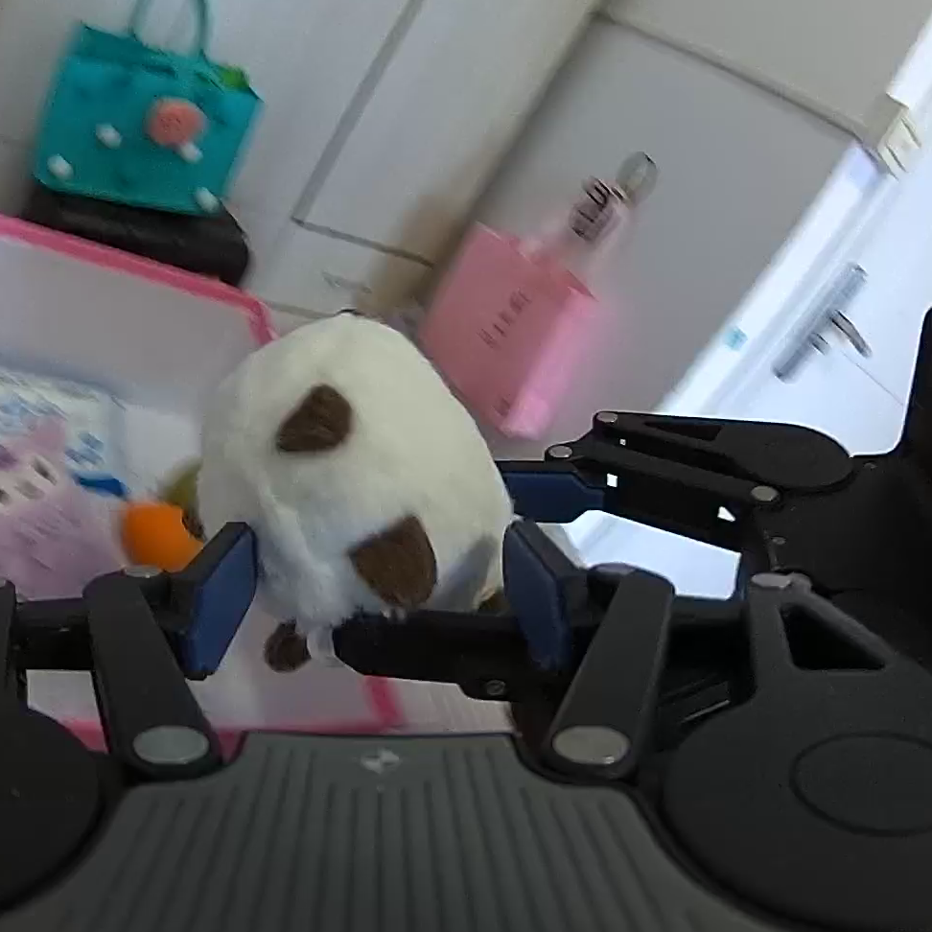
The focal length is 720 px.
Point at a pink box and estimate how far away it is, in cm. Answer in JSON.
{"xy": [507, 328], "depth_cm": 119.8}
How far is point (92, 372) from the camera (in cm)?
44.0
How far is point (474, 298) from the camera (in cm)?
127.0
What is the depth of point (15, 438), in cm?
34.2
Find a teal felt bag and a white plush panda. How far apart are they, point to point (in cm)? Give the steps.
Teal felt bag: at (140, 124), depth ≈ 89.7 cm
White plush panda: at (369, 488), depth ≈ 14.6 cm
Difference across the image ≈ 48.2 cm
Depth difference = 89.7 − 14.6 = 75.1 cm
Straight-line distance = √(difference across the image² + depth difference²) = √(48.2² + 75.1²) = 89.2 cm
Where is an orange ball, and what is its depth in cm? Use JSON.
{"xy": [156, 535], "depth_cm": 35.6}
